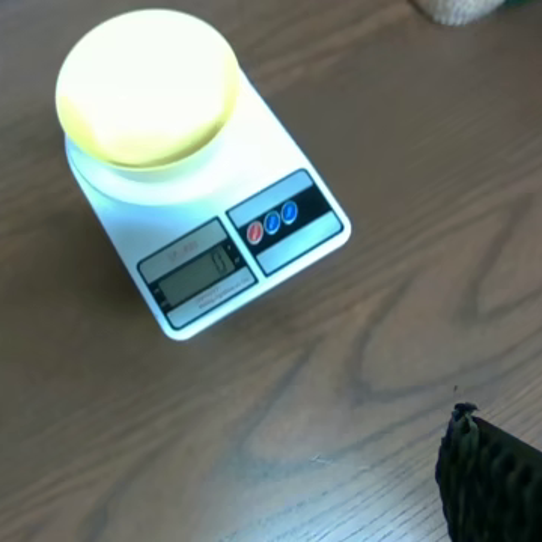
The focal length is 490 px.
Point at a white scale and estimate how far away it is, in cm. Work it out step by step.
Location: (210, 247)
Endpoints: (114, 246), (293, 140)
Size in the image = sqrt((293 - 114)**2 + (246 - 140)**2) = 208 px
Real size ~ 15.2 cm
Depth = focal length * real size / size in the image = 490 * 15.2 / 208 = 35.8 cm
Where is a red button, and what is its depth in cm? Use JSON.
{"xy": [253, 232], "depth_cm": 34.6}
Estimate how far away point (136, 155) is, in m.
0.344
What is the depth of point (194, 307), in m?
0.336
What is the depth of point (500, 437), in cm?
8.0
